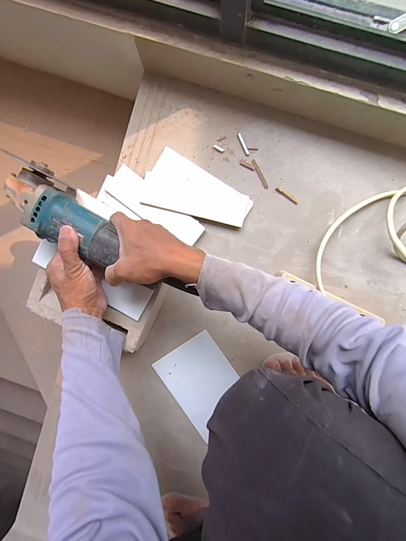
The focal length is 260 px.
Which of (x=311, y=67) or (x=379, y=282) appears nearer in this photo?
(x=311, y=67)

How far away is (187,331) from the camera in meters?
0.524

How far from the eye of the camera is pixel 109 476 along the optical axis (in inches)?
10.81

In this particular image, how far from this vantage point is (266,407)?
0.177 m

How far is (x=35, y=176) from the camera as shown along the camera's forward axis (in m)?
0.351

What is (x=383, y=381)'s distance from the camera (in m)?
0.223

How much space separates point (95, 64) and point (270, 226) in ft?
1.718

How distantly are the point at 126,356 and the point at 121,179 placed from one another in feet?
1.143

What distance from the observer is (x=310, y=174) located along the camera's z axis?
1.563 ft

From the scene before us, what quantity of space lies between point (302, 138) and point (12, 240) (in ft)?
2.470

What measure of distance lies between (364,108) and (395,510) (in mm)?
477

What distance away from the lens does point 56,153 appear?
664mm

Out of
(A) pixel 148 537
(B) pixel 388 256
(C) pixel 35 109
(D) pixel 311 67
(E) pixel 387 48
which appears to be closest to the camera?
(A) pixel 148 537

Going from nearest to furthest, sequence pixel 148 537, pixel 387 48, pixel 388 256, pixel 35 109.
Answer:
pixel 148 537
pixel 387 48
pixel 388 256
pixel 35 109

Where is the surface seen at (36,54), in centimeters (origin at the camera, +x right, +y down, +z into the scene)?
(-36.7, -47.6, 57.1)

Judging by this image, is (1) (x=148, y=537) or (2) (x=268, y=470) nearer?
(2) (x=268, y=470)

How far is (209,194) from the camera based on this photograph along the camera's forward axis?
488 mm

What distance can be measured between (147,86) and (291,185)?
0.324 meters

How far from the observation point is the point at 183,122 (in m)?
0.486

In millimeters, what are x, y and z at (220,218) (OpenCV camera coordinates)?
(34, -98, 487)

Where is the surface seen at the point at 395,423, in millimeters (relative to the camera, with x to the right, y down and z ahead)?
(150, 119, 202)

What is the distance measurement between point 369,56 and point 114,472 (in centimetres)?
60.1

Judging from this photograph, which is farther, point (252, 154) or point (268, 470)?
point (252, 154)
